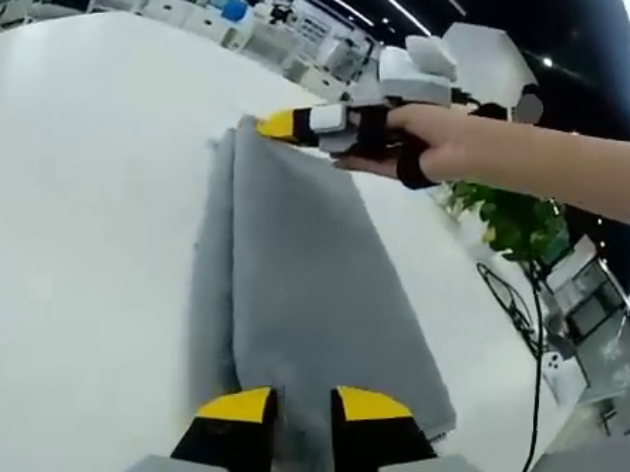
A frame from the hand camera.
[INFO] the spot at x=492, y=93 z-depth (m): 2.79
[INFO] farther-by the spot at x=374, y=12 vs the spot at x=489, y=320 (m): 4.21
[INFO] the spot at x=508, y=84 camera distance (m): 2.74
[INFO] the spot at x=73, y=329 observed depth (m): 0.10
